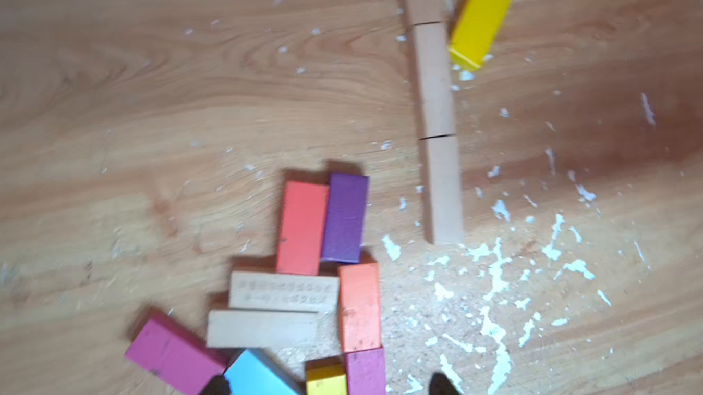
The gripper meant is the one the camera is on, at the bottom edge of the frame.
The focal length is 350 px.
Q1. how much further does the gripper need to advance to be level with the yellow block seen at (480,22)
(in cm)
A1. It's 22.2 cm.

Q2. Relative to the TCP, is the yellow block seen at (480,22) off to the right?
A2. Yes

